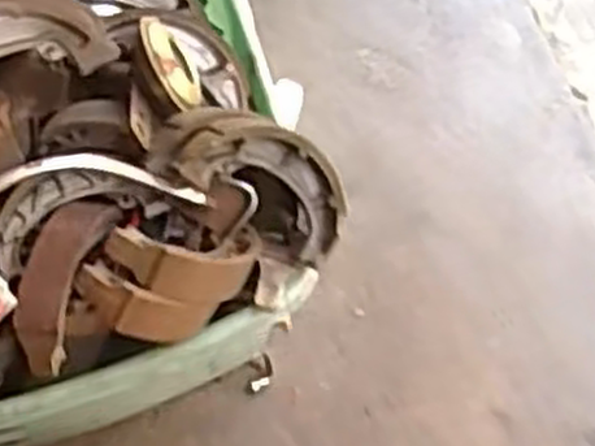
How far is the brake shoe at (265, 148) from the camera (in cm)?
57.7
